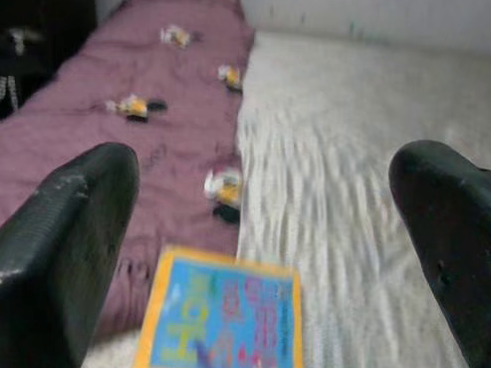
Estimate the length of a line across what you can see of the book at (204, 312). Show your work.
True span ≈ 18.5 cm
Opposite edges: (146, 312), (301, 312)
Apparent span = 301 - 146 = 155 px
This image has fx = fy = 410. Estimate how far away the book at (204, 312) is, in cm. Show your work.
Depth = focal length × true span / apparent span = 410 × 18.5 / 155 = 48.9 cm
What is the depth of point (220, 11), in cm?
134.6
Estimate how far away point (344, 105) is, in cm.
102.9
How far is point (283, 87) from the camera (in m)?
1.091
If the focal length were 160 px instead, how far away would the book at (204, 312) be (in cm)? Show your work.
Depth = focal length × true span / apparent span = 160 × 18.5 / 155 = 19.1 cm
